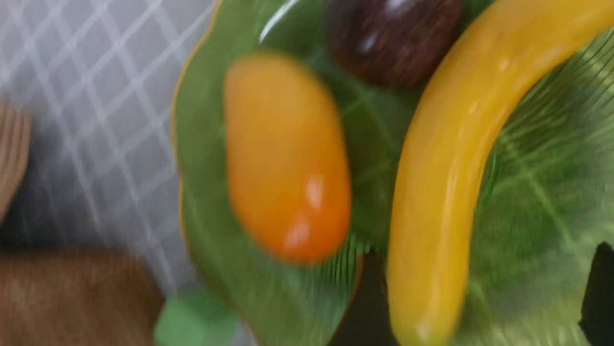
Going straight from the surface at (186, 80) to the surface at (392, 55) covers 13 centimetres.
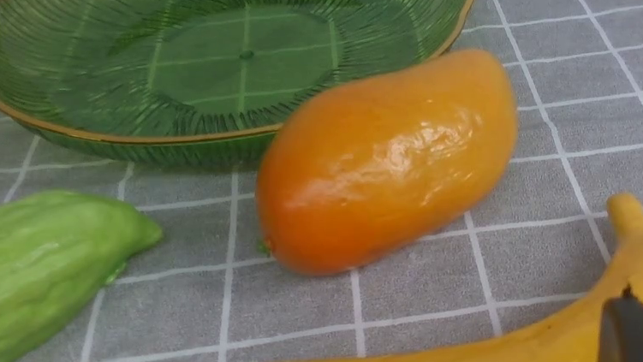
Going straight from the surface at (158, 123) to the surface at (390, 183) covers 16 centimetres.
